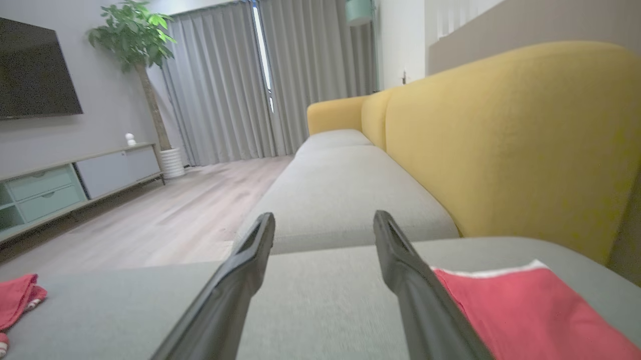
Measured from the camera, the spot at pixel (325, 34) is 130.4 in away.
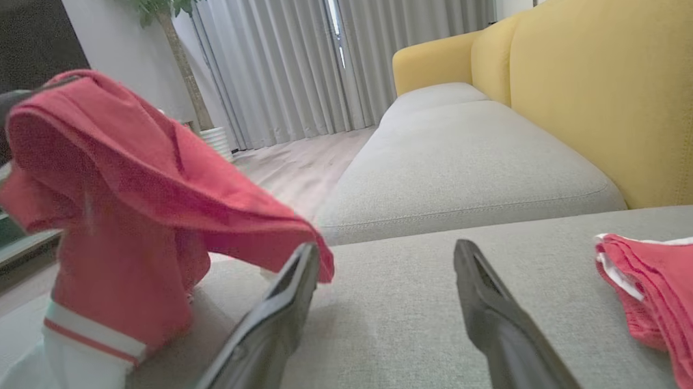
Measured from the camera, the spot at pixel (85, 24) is 101.5 in away.
